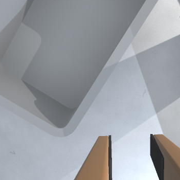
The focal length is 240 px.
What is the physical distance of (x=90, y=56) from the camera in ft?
0.74

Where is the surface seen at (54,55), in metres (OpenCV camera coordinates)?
(-0.034, -0.032, 0.229)

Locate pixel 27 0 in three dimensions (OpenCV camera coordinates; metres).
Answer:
(-0.052, -0.076, 0.209)

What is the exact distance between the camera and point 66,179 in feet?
0.84

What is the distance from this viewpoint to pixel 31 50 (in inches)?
9.07

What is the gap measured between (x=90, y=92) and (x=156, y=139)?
67 mm

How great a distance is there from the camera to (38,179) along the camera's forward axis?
0.848ft

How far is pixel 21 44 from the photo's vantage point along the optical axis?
230 millimetres

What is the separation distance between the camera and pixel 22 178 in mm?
260

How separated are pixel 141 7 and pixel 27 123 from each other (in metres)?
0.16

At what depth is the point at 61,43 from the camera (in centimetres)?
22.7

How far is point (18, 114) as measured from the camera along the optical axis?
0.18 meters
